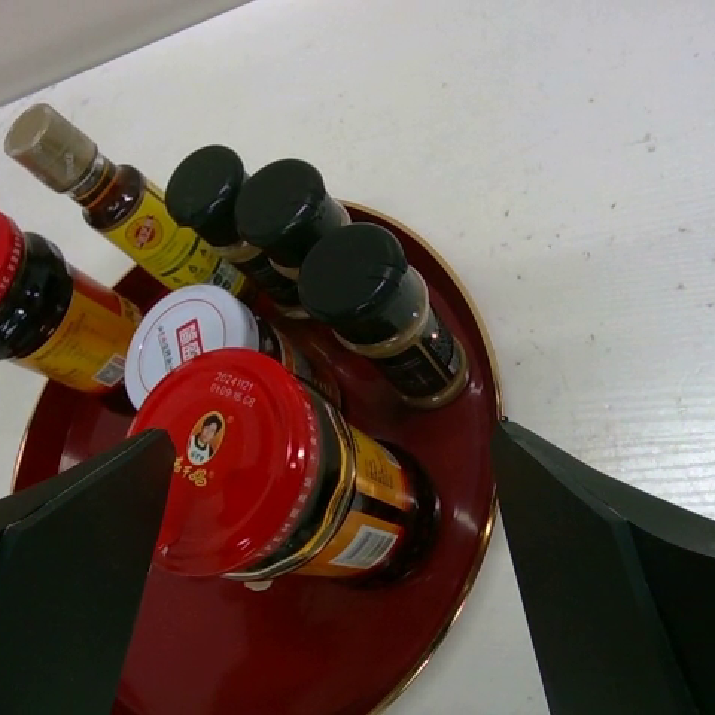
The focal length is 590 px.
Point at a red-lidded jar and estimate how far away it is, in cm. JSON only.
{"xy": [282, 490], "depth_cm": 15.1}
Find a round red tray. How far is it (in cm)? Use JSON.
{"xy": [306, 647], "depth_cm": 27.1}
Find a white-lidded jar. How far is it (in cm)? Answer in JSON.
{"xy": [200, 319], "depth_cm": 24.1}
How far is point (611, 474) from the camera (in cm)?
24.7
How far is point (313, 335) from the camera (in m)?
0.333
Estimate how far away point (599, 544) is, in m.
0.085
